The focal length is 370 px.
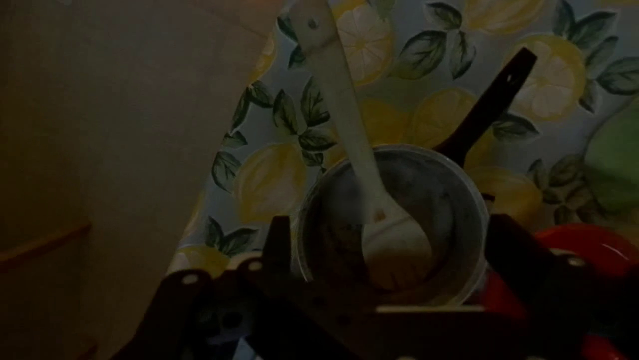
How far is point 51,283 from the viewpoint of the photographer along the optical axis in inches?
49.29

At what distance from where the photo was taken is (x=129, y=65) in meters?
1.150

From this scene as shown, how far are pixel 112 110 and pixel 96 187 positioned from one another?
0.260m

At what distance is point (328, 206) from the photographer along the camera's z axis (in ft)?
1.217

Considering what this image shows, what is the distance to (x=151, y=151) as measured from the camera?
117.4 centimetres

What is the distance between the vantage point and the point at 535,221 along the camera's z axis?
14.11 inches

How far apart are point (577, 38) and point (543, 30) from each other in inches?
1.24

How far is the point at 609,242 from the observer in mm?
308

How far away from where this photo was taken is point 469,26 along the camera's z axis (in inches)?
13.52

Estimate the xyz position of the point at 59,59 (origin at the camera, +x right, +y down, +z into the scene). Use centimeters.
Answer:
(-83.8, -39.4, 117.0)

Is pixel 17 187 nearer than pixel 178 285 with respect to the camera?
No

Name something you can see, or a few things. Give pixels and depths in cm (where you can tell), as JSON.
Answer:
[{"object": "bowl", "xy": [591, 245], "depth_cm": 30.9}, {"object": "pale wooden spoon", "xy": [344, 104]}]

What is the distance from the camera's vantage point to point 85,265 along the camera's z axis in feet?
4.053

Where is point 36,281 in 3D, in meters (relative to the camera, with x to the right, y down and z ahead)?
(-0.976, 0.340, 1.254)

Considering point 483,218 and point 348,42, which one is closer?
point 483,218

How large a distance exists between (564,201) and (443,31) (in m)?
0.201

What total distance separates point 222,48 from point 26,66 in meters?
0.656
